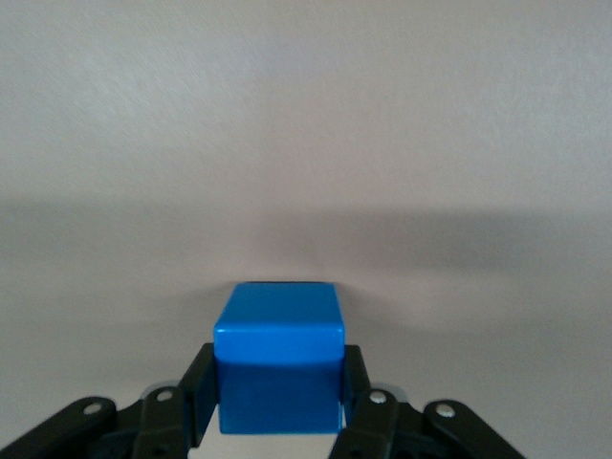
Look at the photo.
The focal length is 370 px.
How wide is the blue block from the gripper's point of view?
Looks like 2.0 inches.

